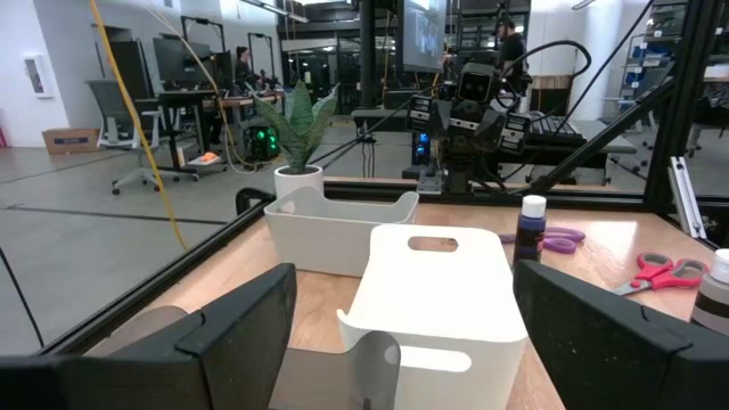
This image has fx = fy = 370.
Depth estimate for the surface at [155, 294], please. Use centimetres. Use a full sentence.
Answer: From the lens, the surface at [155, 294] is about 44.1 centimetres away.
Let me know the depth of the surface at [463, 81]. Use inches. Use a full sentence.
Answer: The camera sees the surface at [463, 81] at a depth of 22.2 inches.
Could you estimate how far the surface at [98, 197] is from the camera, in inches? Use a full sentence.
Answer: The surface at [98, 197] lies at roughly 142.5 inches from the camera.
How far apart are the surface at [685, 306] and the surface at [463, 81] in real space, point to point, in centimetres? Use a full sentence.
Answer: Between the surface at [685, 306] and the surface at [463, 81], the distance is 40.0 centimetres.
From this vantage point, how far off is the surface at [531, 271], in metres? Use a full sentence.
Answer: Measured from the camera, the surface at [531, 271] is 0.097 metres away.
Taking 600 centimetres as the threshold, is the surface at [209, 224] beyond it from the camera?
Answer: no
